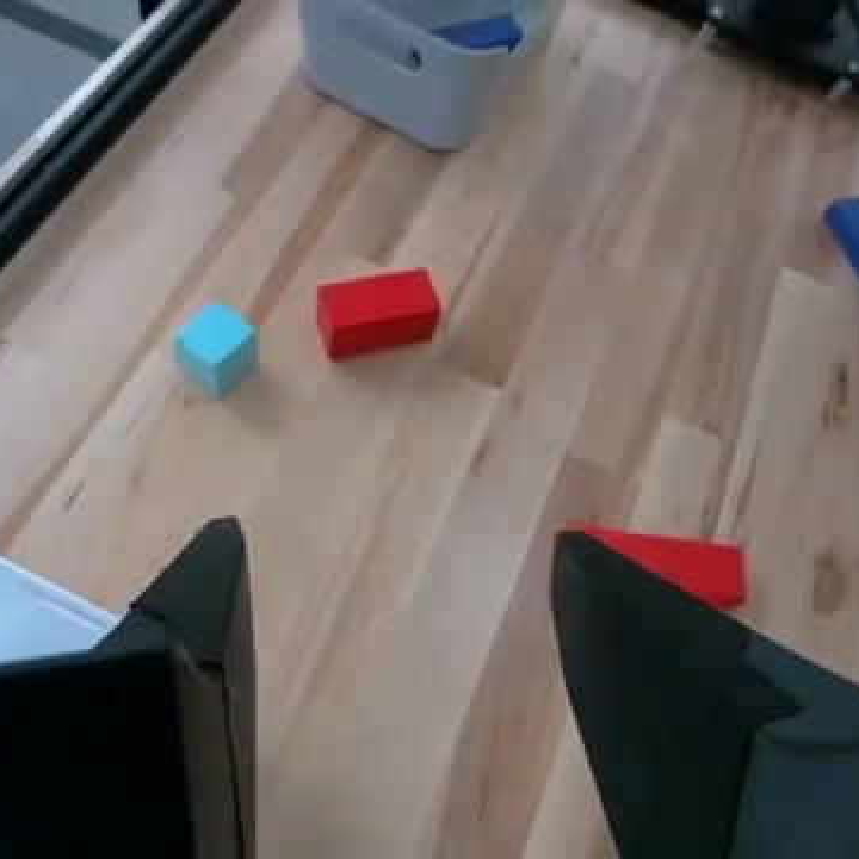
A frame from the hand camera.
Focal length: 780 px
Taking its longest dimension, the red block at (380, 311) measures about 64mm.
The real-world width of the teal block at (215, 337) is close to 42mm.
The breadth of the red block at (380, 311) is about 38mm.
